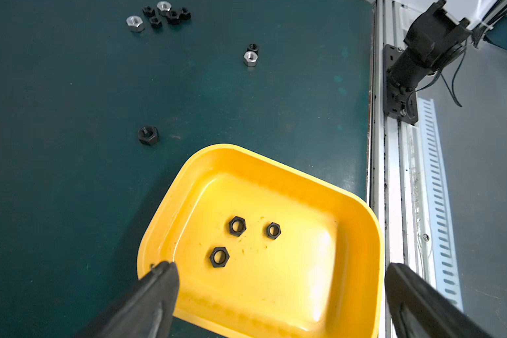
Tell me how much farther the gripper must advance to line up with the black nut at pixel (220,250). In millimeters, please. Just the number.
121
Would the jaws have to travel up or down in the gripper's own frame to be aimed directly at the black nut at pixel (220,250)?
down
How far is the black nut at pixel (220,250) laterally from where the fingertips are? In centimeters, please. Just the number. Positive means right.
-7.3
